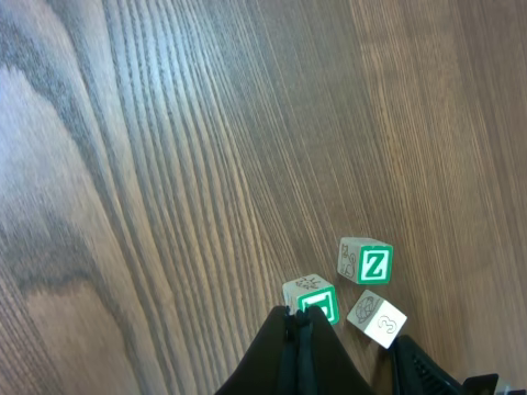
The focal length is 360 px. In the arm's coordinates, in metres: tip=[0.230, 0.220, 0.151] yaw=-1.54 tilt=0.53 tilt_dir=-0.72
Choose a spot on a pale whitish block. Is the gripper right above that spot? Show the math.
Pale whitish block: at (377, 317)
Going straight down, the gripper lands at: (209, 229)
Gap right in the picture ~ 0.121 m
Gap up in the picture ~ -0.070 m
Picture right, in the arm's axes = (cos(yaw), sin(yaw)) = (cos(-1.54), sin(-1.54)) = (0.031, -1.000)
Picture up, in the arm's axes = (-sin(yaw), cos(yaw)) = (1.000, 0.031)
Move = gap right * picture right + gap up * picture up = 0.121 * (0.031, -1.000) + (-0.070) * (1.000, 0.031) = (-0.066, -0.123) m
Target = tip + move = (0.230, 0.220) + (-0.066, -0.123) = (0.164, 0.097) m
Distance to move = sqrt((-0.066)**2 + (-0.123)**2) = 0.140 m
Lined up (within 0.02 m)? 0.140 >= 0.02, so no
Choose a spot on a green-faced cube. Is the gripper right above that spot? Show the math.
Green-faced cube: at (363, 267)
Going straight down, the gripper lands at: (209, 229)
Gap right in the picture ~ 0.107 m
Gap up in the picture ~ -0.028 m
Picture right, in the arm's axes = (cos(yaw), sin(yaw)) = (cos(-1.54), sin(-1.54)) = (0.031, -1.000)
Picture up, in the arm's axes = (-sin(yaw), cos(yaw)) = (1.000, 0.031)
Move = gap right * picture right + gap up * picture up = 0.107 * (0.031, -1.000) + (-0.028) * (1.000, 0.031) = (-0.025, -0.108) m
Target = tip + move = (0.230, 0.220) + (-0.025, -0.108) = (0.205, 0.112) m
Distance to move = sqrt((-0.025)**2 + (-0.108)**2) = 0.111 m
Lined up (within 0.02 m)? 0.111 >= 0.02, so no
